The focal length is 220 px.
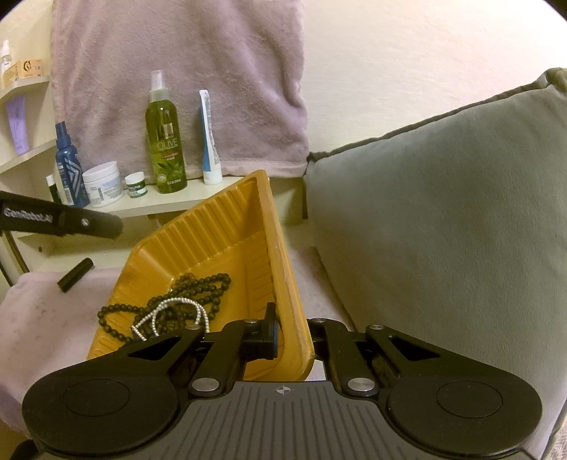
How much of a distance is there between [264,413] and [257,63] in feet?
1.110

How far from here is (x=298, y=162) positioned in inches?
12.84

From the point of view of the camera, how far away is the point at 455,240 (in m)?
0.121

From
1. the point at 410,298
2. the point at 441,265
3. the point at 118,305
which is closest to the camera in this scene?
the point at 441,265

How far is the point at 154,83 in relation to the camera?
23.2cm

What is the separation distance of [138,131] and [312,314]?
34.1 cm

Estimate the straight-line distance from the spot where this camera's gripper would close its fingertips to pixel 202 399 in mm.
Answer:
81

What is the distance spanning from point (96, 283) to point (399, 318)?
1.298ft

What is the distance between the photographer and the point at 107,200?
0.930 feet

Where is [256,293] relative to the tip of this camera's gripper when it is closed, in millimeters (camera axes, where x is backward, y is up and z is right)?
(-69, -13, -18)

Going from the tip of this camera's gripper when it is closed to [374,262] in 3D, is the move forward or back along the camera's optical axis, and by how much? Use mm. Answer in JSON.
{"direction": "forward", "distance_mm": 59}

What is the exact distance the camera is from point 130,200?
0.955 ft

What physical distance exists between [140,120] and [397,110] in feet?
1.305

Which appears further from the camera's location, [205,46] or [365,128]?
[365,128]

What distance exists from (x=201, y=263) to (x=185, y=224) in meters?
0.053

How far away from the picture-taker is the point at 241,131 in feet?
0.968

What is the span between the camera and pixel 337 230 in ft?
0.781

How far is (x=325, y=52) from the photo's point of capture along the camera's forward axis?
0.261 meters

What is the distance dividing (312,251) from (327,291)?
74mm

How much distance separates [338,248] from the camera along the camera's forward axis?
9.38 inches

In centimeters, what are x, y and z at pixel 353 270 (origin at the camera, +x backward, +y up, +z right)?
(-21.5, -3.3, 7.4)

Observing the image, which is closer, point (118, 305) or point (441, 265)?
point (441, 265)

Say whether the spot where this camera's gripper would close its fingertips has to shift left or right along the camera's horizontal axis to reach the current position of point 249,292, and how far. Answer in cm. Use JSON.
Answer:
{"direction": "left", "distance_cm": 2.4}

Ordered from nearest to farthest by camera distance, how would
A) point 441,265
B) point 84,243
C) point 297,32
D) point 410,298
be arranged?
point 441,265, point 410,298, point 297,32, point 84,243

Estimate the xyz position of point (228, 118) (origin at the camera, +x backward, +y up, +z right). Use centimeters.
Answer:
(-28.4, 15.8, -6.4)

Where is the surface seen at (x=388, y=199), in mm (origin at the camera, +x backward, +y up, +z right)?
(-178, 30, 92)

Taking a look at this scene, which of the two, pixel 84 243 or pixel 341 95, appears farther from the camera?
pixel 84 243
